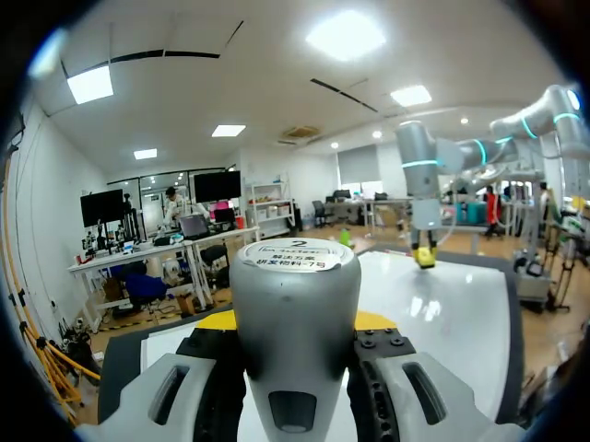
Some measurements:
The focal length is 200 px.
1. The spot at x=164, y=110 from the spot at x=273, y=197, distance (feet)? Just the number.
12.0
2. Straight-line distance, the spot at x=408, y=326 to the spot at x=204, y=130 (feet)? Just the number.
13.8
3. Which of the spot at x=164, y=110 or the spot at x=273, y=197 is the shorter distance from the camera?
spot at x=164, y=110
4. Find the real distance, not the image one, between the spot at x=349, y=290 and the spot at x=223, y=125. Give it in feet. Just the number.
13.0
